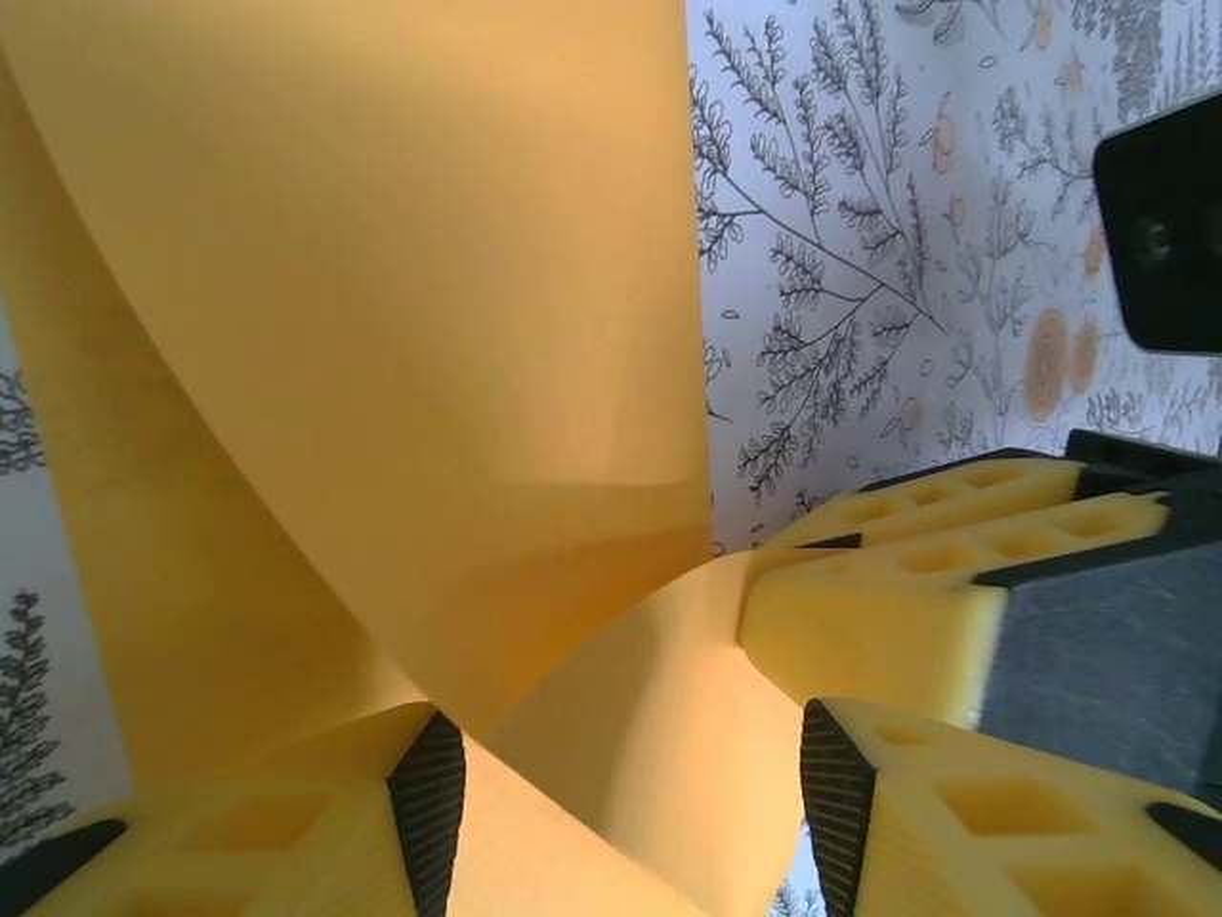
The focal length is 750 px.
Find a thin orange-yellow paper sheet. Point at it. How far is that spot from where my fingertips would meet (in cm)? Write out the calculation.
Where the fingertips would meet: pixel (631, 732), depth ≈ 9.4 cm
Thin orange-yellow paper sheet: pixel (392, 234), depth ≈ 9.1 cm
Forward = object depth - fingertip depth = 9.1 - 9.4 = -0.3 cm
Right of the fingertips ≈ -2.9 cm
Down from the fingertips ≈ -6.2 cm
Distance = √(forward² + right² + down²) = √((-0.3)² + (-2.9)² + (-6.2)²) = 6.9 cm
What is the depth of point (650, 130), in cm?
11.7
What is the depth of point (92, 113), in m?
0.07
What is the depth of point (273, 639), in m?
0.09
